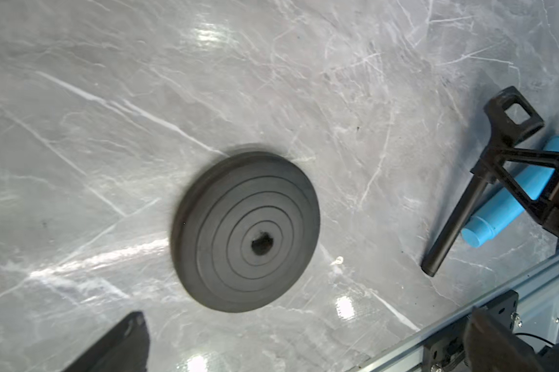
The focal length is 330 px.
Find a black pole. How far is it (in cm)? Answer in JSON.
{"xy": [464, 210], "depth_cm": 35.7}
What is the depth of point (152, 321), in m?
0.224
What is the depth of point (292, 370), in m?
0.298
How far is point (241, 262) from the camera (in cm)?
22.6
